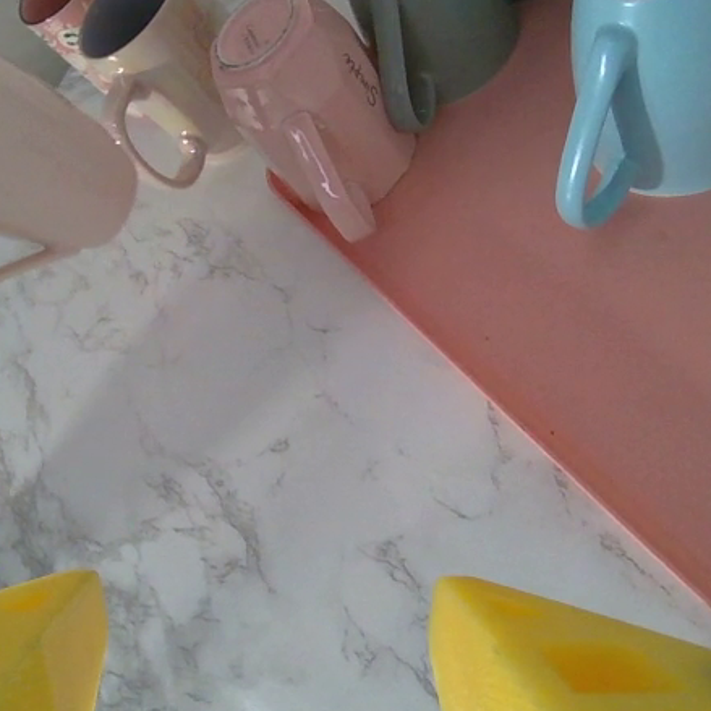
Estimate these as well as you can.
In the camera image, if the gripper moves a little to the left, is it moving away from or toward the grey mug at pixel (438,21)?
away from
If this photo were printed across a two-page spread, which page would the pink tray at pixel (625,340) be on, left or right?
right
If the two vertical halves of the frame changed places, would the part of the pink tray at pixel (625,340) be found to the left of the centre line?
yes
